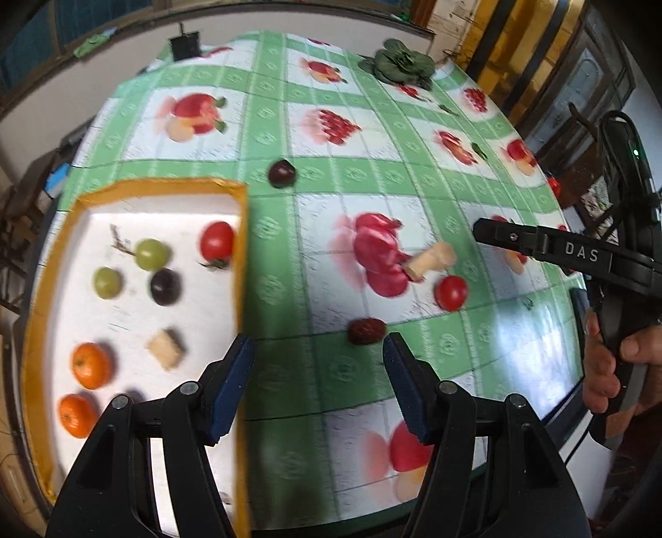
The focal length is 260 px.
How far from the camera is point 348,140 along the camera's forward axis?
29.4 cm

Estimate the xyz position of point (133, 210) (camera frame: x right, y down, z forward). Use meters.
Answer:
(-0.177, -0.058, 0.192)

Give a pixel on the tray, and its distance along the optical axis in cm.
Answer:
[241,265], 15.8 cm

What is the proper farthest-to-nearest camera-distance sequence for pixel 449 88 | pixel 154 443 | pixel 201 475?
pixel 449 88 → pixel 154 443 → pixel 201 475

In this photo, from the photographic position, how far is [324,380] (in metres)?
0.17

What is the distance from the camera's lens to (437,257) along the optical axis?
213mm

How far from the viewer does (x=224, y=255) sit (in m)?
0.18

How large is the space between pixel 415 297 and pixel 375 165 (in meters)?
0.17

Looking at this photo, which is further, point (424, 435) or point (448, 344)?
point (448, 344)

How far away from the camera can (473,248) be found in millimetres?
253

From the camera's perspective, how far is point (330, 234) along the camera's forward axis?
22.7cm

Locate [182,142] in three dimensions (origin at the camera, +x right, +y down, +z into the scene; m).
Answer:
(-0.157, -0.148, 0.236)

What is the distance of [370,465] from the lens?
147 mm

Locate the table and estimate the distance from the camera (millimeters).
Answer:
(289, 231), 223 millimeters

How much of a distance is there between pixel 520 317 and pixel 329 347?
0.23 meters

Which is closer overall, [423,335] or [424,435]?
[424,435]

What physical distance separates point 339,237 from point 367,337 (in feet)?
0.31

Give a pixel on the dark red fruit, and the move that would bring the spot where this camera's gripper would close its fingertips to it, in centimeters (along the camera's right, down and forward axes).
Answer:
(366, 331), offset (3.5, 0.8, 4.7)

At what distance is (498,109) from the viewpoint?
383mm

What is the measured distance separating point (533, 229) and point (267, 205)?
0.22m
